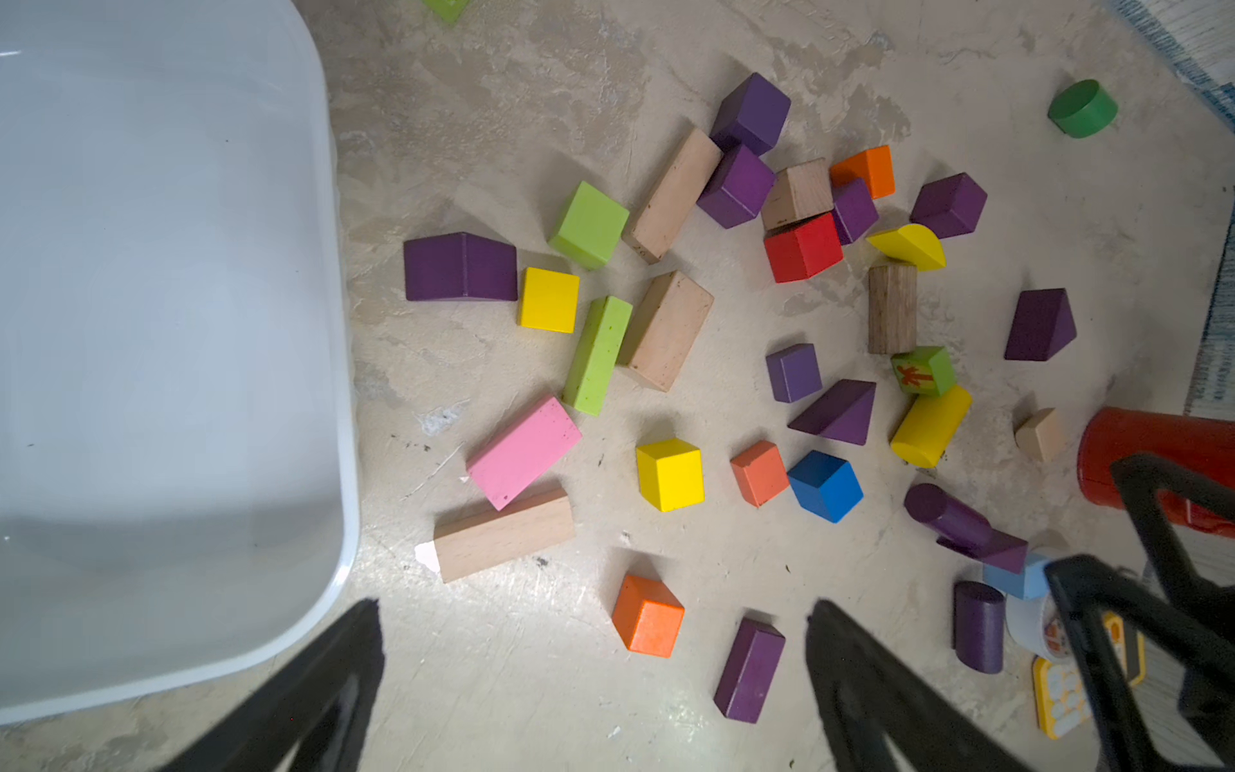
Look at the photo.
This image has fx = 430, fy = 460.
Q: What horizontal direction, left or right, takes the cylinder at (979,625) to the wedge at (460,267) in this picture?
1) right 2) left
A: 2
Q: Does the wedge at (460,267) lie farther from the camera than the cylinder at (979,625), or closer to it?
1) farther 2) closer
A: 2
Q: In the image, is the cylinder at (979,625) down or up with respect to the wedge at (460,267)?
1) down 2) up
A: 1
